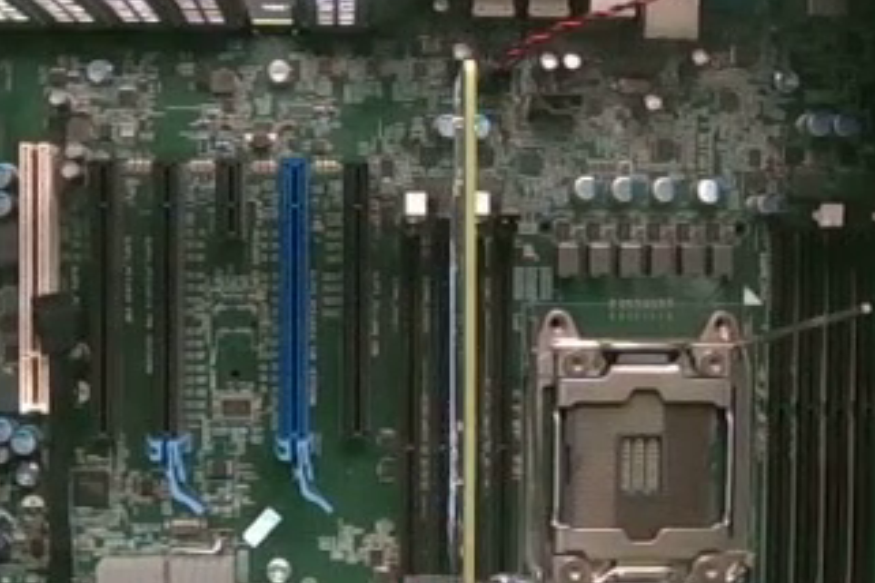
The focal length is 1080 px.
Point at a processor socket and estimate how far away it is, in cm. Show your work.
Position in the image: (636, 491)
Endpoints: (532, 461), (748, 461)
Span in the image = 748 - 532 = 216 px
Real span ≈ 7.4 cm
Depth = focal length * real span / span in the image = 1080 * 7.4 / 216 = 37.0 cm
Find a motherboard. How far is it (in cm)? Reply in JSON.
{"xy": [208, 279], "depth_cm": 35.4}
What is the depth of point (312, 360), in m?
0.36
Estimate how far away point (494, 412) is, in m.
0.36
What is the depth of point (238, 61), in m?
0.35
